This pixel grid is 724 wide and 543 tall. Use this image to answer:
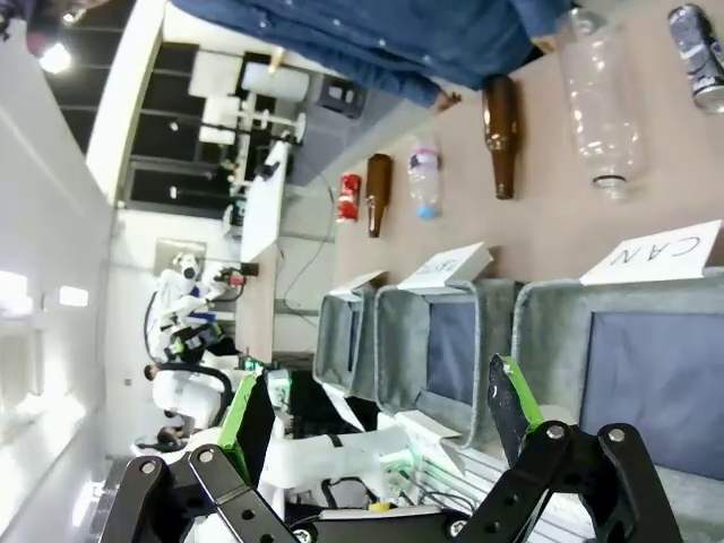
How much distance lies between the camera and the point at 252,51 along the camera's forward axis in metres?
5.28

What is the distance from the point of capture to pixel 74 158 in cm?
318.4

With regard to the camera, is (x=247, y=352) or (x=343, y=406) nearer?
(x=343, y=406)

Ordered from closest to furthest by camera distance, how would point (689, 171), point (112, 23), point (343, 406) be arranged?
point (689, 171)
point (343, 406)
point (112, 23)

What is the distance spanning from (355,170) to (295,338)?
1.94m

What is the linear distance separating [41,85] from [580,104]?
338.8 cm

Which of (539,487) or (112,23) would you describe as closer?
(539,487)

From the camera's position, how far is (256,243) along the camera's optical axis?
92.65 inches

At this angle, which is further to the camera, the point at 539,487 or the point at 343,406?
the point at 343,406

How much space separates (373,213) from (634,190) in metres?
0.58

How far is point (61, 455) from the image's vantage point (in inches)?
106.47

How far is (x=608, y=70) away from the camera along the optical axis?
0.40 meters

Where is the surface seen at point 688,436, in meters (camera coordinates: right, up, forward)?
(0.314, -0.153, 0.291)

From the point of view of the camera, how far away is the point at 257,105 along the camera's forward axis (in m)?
5.01

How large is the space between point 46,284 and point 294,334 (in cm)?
227.0

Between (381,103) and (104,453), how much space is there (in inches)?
200.54

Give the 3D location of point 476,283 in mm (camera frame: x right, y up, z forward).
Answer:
(138, -5, 504)

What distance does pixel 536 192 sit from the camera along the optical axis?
52.0 centimetres

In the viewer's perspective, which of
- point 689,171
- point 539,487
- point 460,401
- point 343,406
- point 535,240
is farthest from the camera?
point 343,406

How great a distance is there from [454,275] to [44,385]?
3580mm

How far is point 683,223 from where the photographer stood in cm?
32.6

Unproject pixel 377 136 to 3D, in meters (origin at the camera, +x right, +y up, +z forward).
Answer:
(0.070, 0.992, 2.736)

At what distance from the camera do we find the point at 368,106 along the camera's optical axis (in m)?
2.97
